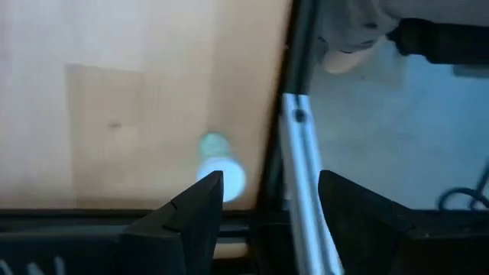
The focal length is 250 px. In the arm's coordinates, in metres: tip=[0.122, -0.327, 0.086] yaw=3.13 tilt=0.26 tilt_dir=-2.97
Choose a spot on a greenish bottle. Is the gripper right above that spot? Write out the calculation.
Greenish bottle: at (218, 163)
Going straight down, the gripper lands at: (230, 130)
Error right in the image ≈ -0.019 m
Error up in the image ≈ -0.002 m
Image right, in the arm's axes = (cos(yaw), sin(yaw)) = (cos(3.13), sin(3.13)) = (-1.000, 0.012)
Image up, in the arm's axes = (-sin(yaw), cos(yaw)) = (-0.012, -1.000)
Move = error right · image right + error up · image up = -0.019 · (-1.000, 0.012) + (-0.002) · (-0.012, -1.000) = (0.019, 0.002) m
Target = tip + move = (0.122, -0.327) + (0.019, 0.002) = (0.141, -0.325) m
Length of the move = √(0.019² + 0.002²) = 0.019 m
Lined up (within 0.02 m)? 0.019 < 0.02, so yes
